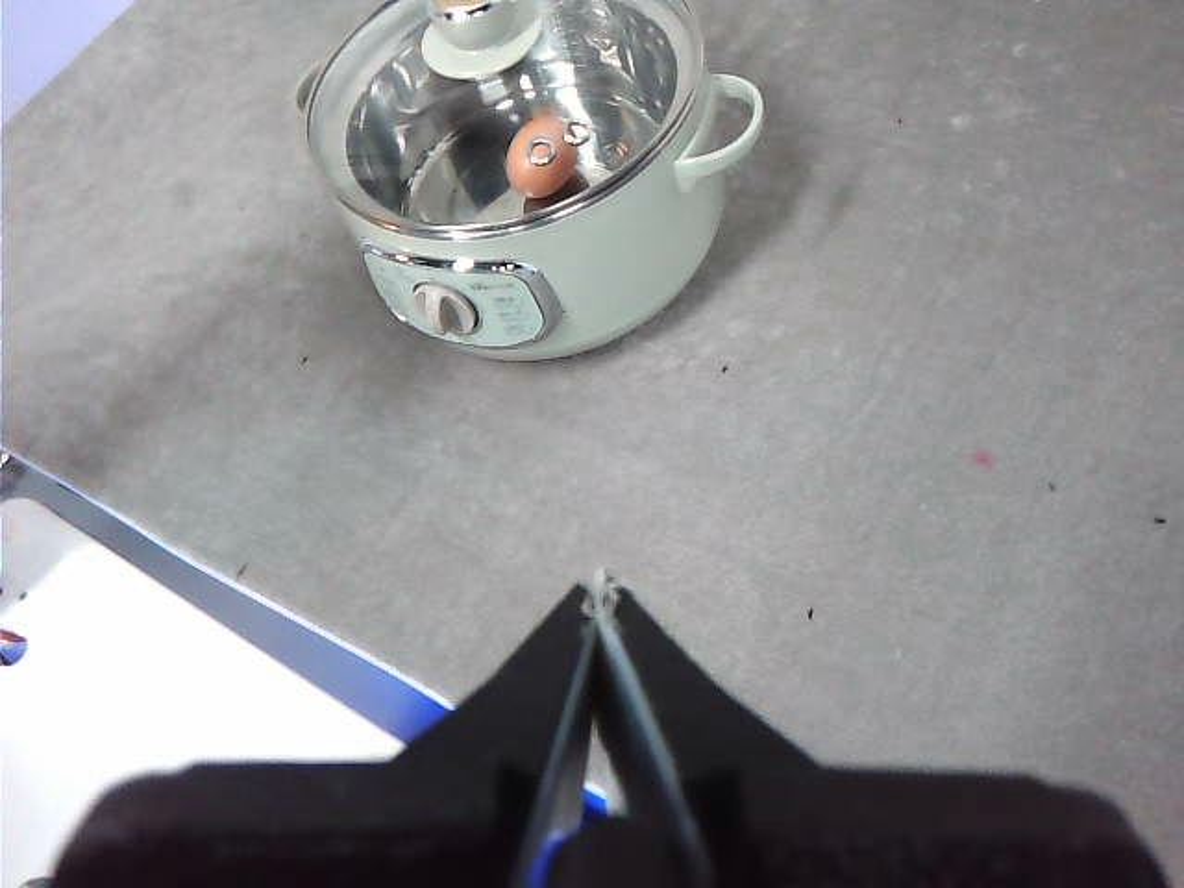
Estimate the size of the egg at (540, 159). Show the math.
True size ≈ 5.4 cm
Edge pixels: (524, 193), (562, 118)
Apparent size = sqrt((562 - 524)^2 + (193 - 118)^2) = 84 px
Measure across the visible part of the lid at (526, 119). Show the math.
True size ≈ 22.2 cm
Edge pixels: (308, 119), (679, 119)
Apparent size = 679 - 308 = 371 px
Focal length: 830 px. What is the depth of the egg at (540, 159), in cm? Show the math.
Distance = focal length * true size / apparent size = 830 * 5.4 / 84 = 53.4 cm
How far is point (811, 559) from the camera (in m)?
0.457
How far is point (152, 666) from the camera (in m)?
0.494
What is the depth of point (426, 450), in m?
0.537
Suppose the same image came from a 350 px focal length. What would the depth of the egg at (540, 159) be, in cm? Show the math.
Distance = focal length * true size / apparent size = 350 * 5.4 / 84 = 22.5 cm
